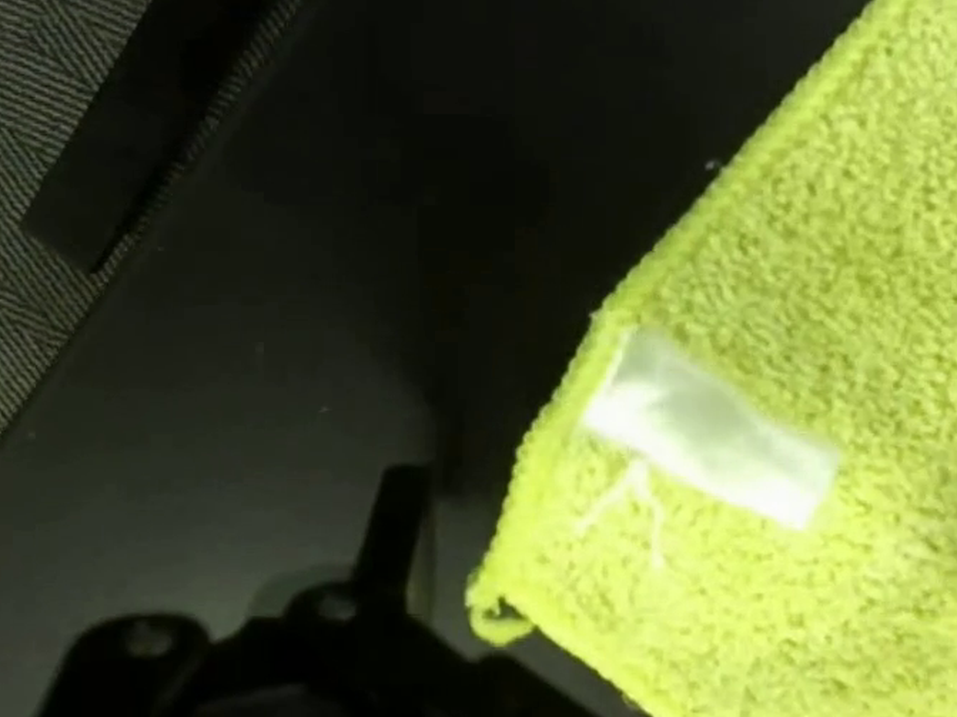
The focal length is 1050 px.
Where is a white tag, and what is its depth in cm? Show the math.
Pixel: (715, 429)
Endpoints: (609, 372), (825, 492)
Span in the image = √((825 - 609)² + (492 - 372)²) = 247 px
Physical span ≈ 3.9 cm
Depth = focal length · physical span / span in the image = 1050 · 3.9 / 247 = 16.6 cm
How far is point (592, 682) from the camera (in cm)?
17.4
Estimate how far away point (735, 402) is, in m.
0.162
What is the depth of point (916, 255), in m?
0.157
